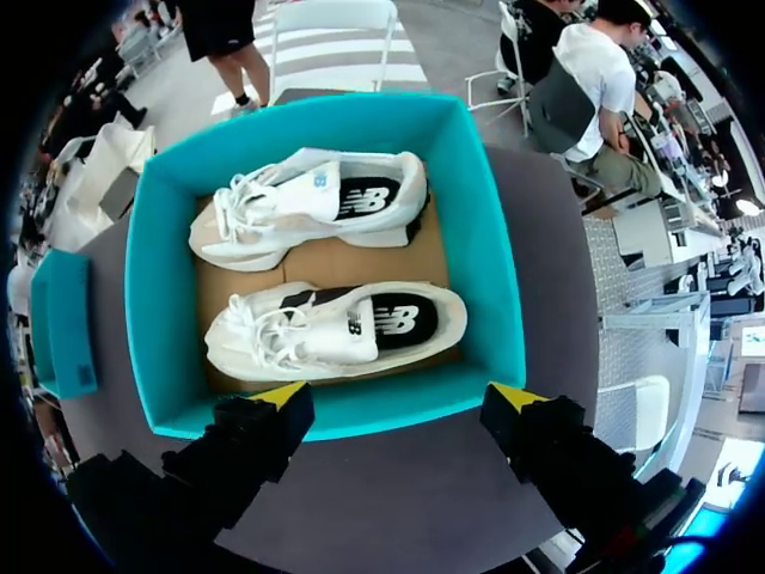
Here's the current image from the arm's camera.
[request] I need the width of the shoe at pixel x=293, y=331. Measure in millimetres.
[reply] About 79 millimetres.
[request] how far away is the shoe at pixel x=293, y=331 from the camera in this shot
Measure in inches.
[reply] I'd say 8.2 inches.
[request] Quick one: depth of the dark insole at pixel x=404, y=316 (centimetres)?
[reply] Looks like 26.8 centimetres.
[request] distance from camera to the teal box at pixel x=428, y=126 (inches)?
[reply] I'd estimate 9.8 inches.
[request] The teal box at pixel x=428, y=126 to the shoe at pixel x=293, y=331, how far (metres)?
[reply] It's about 0.268 metres.
